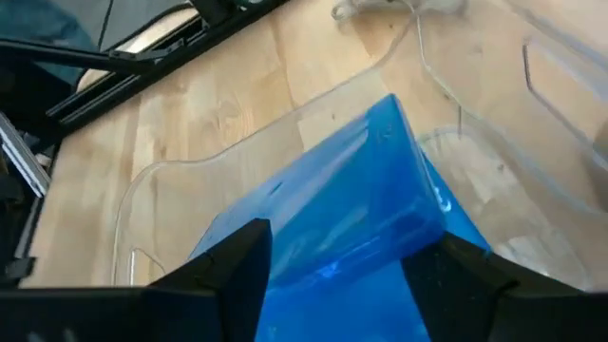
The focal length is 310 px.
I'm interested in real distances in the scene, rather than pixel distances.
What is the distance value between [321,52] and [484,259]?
311mm

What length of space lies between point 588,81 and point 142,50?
22.06 inches

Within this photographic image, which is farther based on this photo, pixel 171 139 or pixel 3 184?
pixel 171 139

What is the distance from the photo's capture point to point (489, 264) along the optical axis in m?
0.069

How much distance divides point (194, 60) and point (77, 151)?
0.798 ft

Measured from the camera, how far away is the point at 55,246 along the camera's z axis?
401 millimetres

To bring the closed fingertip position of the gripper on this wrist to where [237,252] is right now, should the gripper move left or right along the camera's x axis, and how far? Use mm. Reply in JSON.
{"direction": "left", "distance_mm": 28}

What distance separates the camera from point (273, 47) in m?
0.384

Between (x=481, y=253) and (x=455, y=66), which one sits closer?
(x=481, y=253)

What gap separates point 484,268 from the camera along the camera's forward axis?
0.221 feet

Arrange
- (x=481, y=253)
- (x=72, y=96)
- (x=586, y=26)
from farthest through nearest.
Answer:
(x=72, y=96), (x=586, y=26), (x=481, y=253)

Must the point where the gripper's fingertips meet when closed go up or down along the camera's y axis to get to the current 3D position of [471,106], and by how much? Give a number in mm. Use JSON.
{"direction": "up", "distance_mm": 70}

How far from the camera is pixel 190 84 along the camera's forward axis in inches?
17.00

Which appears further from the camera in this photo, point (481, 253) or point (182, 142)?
point (182, 142)

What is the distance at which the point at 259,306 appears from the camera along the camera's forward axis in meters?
0.090

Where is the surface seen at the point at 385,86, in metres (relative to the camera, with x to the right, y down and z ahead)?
(0.072, -0.079, 0.285)

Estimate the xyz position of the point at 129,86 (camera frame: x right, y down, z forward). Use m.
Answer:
(-0.278, -0.135, 0.483)

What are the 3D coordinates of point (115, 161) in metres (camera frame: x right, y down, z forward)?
(-0.266, -0.015, 0.428)

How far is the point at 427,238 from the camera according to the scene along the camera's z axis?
8.6cm

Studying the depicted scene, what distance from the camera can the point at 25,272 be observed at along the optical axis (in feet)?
1.296

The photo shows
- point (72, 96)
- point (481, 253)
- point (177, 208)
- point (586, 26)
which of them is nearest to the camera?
point (481, 253)

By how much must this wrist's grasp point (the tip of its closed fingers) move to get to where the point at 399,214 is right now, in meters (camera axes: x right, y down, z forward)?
(0.017, -0.006, -0.016)

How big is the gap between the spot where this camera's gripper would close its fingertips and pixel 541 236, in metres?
0.157

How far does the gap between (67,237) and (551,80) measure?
21.21 inches

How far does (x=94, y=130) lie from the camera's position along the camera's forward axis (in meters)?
0.500

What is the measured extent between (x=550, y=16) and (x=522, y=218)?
0.553 ft

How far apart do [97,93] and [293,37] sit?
1.246 feet
